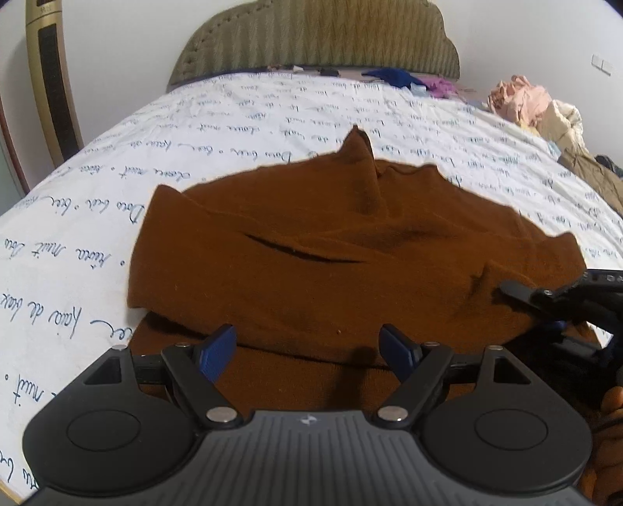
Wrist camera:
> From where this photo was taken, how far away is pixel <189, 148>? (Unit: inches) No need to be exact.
13 inches
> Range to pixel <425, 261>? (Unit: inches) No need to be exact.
9 inches
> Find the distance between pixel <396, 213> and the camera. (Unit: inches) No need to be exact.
11 inches
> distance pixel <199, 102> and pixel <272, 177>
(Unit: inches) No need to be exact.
13 inches
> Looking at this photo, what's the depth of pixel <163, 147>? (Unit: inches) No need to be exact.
13 inches
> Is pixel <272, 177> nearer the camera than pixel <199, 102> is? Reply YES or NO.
YES
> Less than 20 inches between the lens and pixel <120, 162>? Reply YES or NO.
YES
